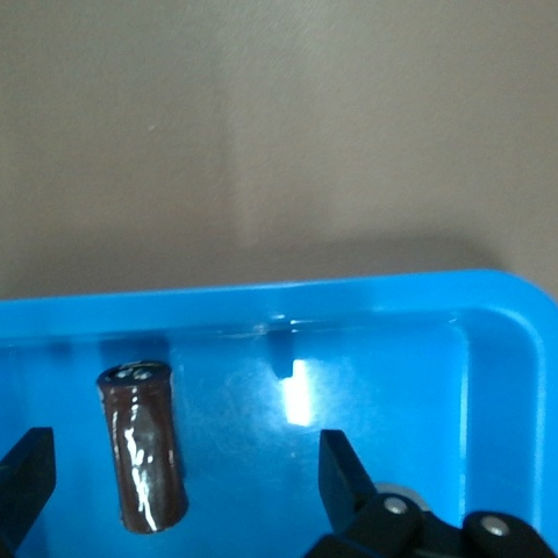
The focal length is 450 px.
Can u tell how long the electrolytic capacitor at x=143, y=445 is
1: 2.6 inches 2: 7.4 inches 3: 12.4 inches 4: 4.4 inches
1
How wide does the hand have to open to take the electrolytic capacitor at x=143, y=445?
1: 1.0 inches 2: 0.5 inches
1
Could you estimate how far the electrolytic capacitor at x=143, y=445 is from the camera?
1: 3.8 inches 2: 6.7 inches
2
